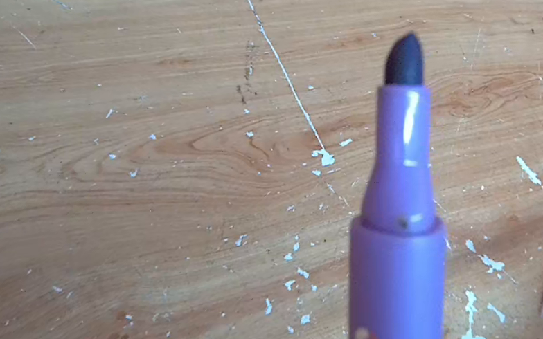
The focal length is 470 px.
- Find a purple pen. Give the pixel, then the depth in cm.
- (397, 295), 6.5 centimeters
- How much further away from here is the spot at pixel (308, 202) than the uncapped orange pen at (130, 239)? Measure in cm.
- I don't see an uncapped orange pen.
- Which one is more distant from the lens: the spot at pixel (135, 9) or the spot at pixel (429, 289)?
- The spot at pixel (135, 9)
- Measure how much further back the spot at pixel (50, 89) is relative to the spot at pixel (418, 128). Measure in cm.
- 29.3 centimeters
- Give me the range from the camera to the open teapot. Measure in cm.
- No open teapot in view, so I can't say.
